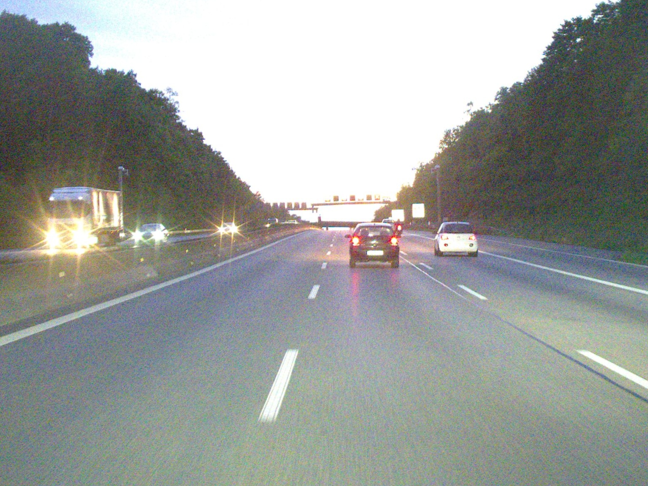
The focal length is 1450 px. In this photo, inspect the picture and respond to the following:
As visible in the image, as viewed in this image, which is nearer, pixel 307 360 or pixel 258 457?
pixel 258 457

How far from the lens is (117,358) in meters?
16.0

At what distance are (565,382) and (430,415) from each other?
2906 millimetres

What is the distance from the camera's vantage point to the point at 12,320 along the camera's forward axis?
20.8 metres

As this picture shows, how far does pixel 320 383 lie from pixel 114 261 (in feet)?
57.8

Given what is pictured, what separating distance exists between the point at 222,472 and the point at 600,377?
6620mm

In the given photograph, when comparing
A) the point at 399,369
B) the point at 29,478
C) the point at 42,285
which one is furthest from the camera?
the point at 42,285

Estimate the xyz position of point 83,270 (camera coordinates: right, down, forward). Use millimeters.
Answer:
(-4495, 514, 27107)

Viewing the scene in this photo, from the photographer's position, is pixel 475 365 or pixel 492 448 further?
pixel 475 365

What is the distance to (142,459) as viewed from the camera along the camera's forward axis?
30.1 feet

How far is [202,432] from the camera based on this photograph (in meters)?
10.5

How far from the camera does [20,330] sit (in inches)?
778

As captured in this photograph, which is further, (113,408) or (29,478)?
(113,408)

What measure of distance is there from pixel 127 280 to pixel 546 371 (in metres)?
17.8

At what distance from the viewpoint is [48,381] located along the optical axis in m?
13.7

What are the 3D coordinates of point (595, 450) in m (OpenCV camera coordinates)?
(1.85, 1.41, 9.86)

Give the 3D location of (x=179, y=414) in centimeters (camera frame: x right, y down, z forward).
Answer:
(-113, 134, 1136)

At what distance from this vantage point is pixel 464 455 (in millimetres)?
9529

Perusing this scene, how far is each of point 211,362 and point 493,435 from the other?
18.9 ft

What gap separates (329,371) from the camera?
48.1 feet

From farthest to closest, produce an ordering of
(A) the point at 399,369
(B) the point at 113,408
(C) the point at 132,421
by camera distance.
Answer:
(A) the point at 399,369
(B) the point at 113,408
(C) the point at 132,421

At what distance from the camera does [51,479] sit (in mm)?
8623

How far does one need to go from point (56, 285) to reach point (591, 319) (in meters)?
8.95
